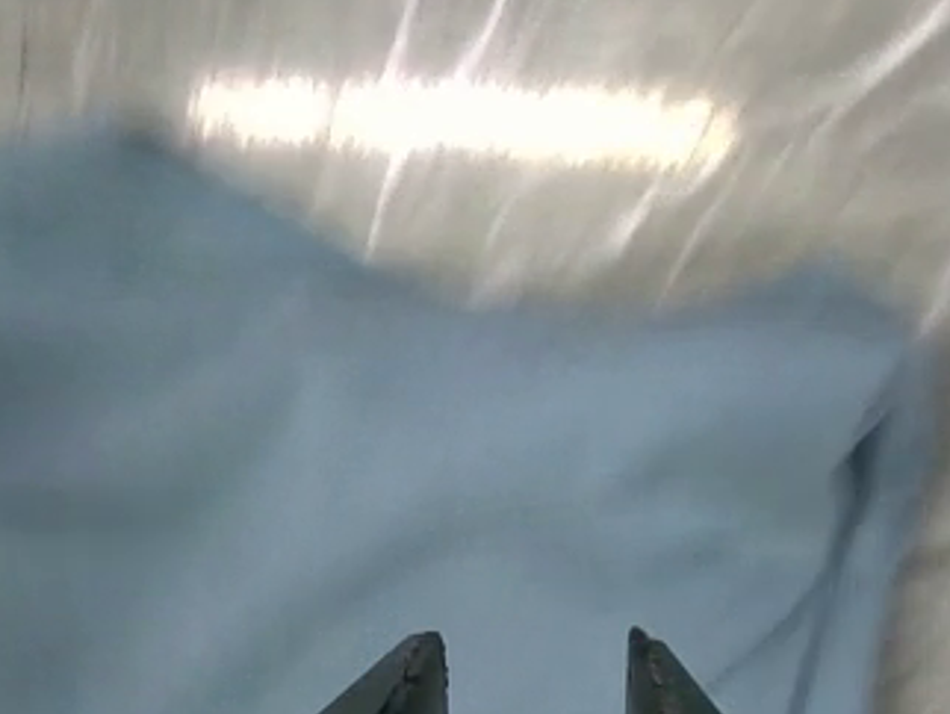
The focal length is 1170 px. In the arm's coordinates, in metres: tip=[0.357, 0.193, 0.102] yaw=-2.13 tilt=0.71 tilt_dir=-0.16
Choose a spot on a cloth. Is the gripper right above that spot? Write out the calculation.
Cloth: at (54, 467)
Where the gripper would land: (695, 513)
Error right in the picture: about -0.156 m
Error up in the picture: about 0.001 m
Picture right, in the arm's axes = (cos(yaw), sin(yaw)) = (cos(-2.13), sin(-2.13)) = (-0.531, -0.848)
Picture up, in the arm's axes = (-sin(yaw), cos(yaw)) = (0.848, -0.531)
Move = error right * picture right + error up * picture up = -0.156 * (-0.531, -0.848) + 0.001 * (0.848, -0.531) = (0.084, 0.132) m
New position = tip + move = (0.357, 0.193) + (0.084, 0.132) = (0.441, 0.325) m
Distance to move = sqrt(0.084^2 + 0.132^2) = 0.156 m
Lined up (within 0.02 m)? 0.156 >= 0.02, so no
